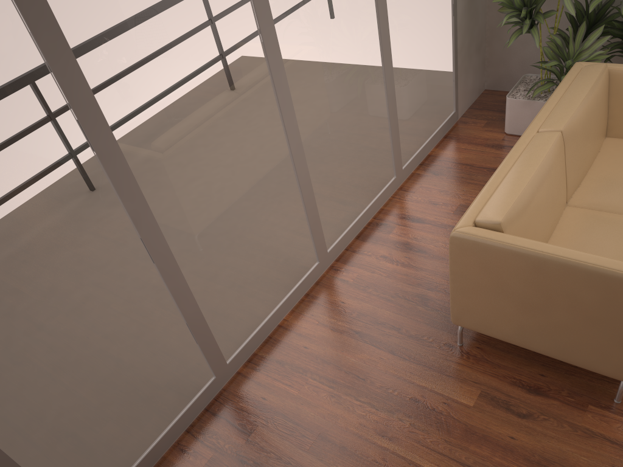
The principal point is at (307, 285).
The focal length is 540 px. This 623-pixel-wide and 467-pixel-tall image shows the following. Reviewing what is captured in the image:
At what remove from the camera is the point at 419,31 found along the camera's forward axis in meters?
3.67

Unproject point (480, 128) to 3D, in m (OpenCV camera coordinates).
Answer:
(1.44, -1.31, 4.47)

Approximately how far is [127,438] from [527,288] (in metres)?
1.98

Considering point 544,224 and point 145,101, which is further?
point 544,224

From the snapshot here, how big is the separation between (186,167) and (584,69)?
95.6 inches

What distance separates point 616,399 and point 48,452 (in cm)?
254

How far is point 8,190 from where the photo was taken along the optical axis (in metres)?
1.80

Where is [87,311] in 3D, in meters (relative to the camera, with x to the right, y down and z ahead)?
(-0.90, 0.11, 2.19)

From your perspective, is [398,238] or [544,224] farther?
[398,238]

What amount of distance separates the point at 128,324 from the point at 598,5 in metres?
3.89

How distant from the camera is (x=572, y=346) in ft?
8.00

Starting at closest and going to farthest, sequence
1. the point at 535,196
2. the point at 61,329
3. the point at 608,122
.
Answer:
the point at 61,329 → the point at 535,196 → the point at 608,122

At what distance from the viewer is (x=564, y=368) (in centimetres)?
271

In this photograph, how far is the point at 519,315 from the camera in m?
2.50

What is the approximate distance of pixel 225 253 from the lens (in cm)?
275

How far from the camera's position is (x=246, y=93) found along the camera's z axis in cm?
255

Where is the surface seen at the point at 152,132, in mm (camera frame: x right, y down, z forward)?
(-632, -623, 2190)

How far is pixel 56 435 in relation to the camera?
2241mm

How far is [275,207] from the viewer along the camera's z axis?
117 inches

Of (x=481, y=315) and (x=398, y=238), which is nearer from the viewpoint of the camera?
(x=481, y=315)

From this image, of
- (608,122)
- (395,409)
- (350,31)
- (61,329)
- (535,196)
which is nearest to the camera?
(61,329)

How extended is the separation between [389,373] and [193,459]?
3.66ft

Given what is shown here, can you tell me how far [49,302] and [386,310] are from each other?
6.18 ft
